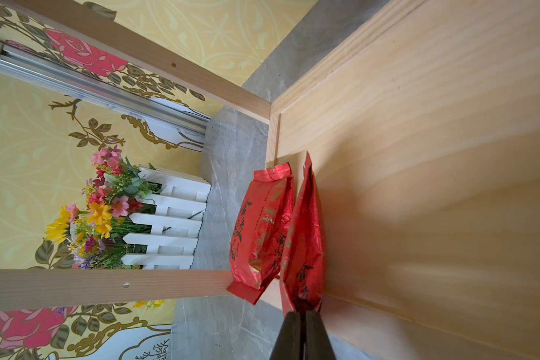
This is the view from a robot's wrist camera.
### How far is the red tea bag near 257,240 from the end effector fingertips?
~7.3 cm

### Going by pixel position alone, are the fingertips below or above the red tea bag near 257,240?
below

